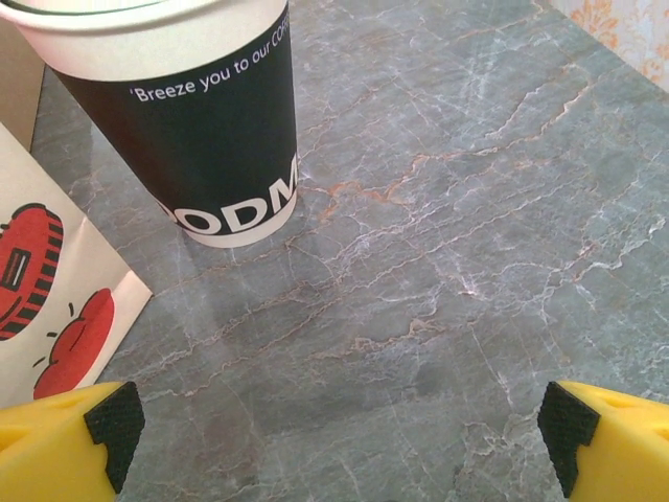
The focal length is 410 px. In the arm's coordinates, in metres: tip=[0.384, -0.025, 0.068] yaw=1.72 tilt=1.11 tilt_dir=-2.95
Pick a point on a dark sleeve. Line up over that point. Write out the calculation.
Dark sleeve: at (198, 126)
Going straight down, the gripper lands at: (353, 451)
Error right in the image ≈ -0.046 m
Error up in the image ≈ 0.084 m
Image right, in the arm's axes = (cos(yaw), sin(yaw)) = (cos(1.72), sin(1.72)) = (-0.149, 0.989)
Image up, in the arm's axes = (-sin(yaw), cos(yaw)) = (-0.989, -0.149)
Move = error right × image right + error up × image up = -0.046 × (-0.149, 0.989) + 0.084 × (-0.989, -0.149) = (-0.076, -0.058) m
New position = tip + move = (0.384, -0.025) + (-0.076, -0.058) = (0.308, -0.083) m
Distance to move = √((-0.076)² + (-0.058)²) = 0.096 m
Already lined up (within 0.02 m)? 0.096 ≥ 0.02, so no
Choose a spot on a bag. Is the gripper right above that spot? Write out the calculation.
Bag: at (52, 303)
Going straight down, the gripper lands at: (353, 451)
Error right in the image ≈ -0.091 m
Error up in the image ≈ 0.034 m
Image right, in the arm's axes = (cos(yaw), sin(yaw)) = (cos(1.72), sin(1.72)) = (-0.149, 0.989)
Image up, in the arm's axes = (-sin(yaw), cos(yaw)) = (-0.989, -0.149)
Move = error right × image right + error up × image up = -0.091 × (-0.149, 0.989) + 0.034 × (-0.989, -0.149) = (-0.020, -0.095) m
New position = tip + move = (0.384, -0.025) + (-0.020, -0.095) = (0.364, -0.120) m
Distance to move = √((-0.020)² + (-0.095)²) = 0.097 m
Lined up (within 0.02 m)? 0.097 ≥ 0.02, so no
